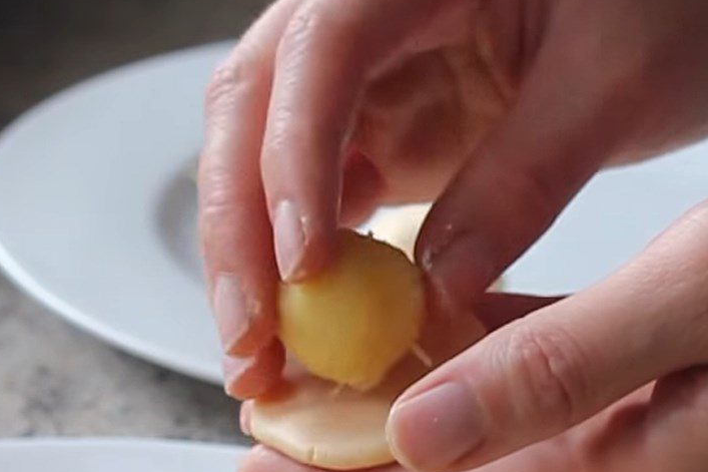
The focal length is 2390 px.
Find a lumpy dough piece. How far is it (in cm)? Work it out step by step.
Position in the image: (347, 411)
Edges: (271, 447), (484, 335)
Span in pixels = sqrt((484 - 271)**2 + (447 - 335)**2) = 241 px
True span ~ 4.5 cm
Depth = focal length * true span / span in pixels = 2390 * 4.5 / 241 = 44.6 cm
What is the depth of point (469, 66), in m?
0.515
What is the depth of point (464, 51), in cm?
51.1
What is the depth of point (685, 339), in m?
0.407
